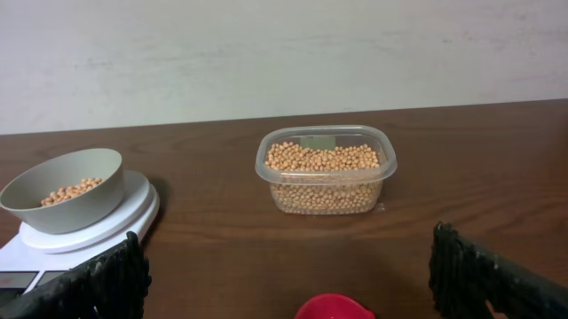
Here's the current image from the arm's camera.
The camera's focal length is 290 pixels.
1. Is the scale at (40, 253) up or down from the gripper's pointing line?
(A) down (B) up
A
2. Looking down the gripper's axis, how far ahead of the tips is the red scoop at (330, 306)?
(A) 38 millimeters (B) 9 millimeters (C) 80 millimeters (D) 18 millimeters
C
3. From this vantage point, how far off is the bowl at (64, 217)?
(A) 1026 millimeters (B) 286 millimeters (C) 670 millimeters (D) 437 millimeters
B
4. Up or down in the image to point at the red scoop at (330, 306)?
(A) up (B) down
B
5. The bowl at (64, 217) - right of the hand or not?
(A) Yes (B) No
B
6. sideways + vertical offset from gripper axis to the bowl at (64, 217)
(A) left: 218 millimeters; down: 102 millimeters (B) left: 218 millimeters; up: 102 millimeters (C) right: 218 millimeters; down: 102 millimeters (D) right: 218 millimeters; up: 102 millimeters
A
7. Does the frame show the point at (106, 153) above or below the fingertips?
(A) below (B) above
B
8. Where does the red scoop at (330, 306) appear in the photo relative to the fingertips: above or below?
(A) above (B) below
B
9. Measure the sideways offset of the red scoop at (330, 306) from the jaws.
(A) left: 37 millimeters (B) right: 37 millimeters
B
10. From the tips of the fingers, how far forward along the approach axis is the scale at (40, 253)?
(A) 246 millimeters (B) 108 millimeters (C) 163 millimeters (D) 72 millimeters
C
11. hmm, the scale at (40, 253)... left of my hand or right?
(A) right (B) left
B
